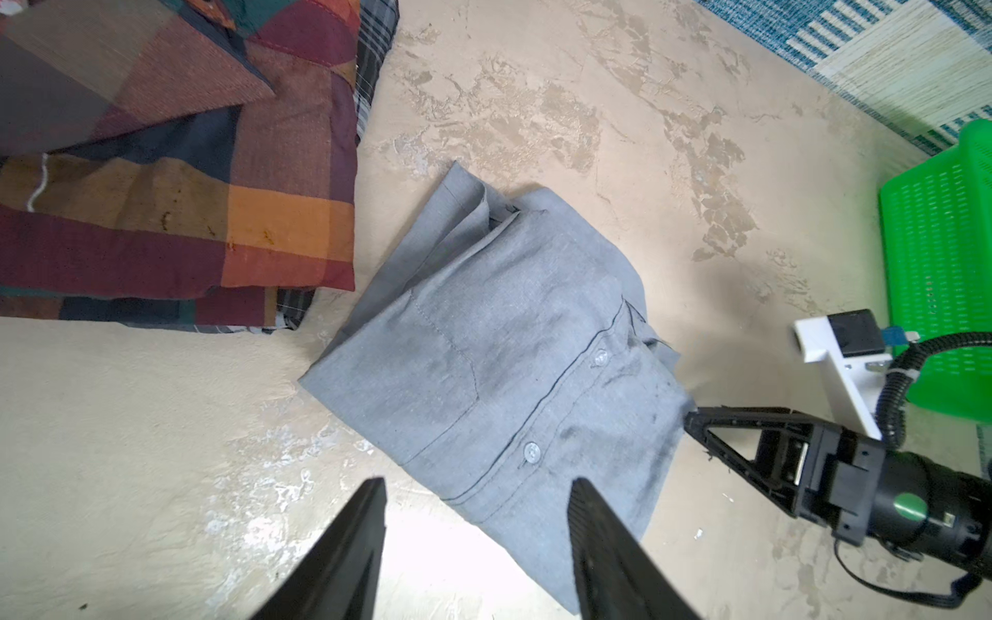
Specify the displacement of the fingertips to the checkered cloth at <177, 199>, resolved along the gripper's left-right, up-down and forward-back axes. In centimetres, please. Answer: 14.1 cm left; 5.4 cm up; 10.9 cm forward
I need to know whether the button at <532, 450> is less than 50 cm from the hand's fingertips. (yes/no) Answer: Yes
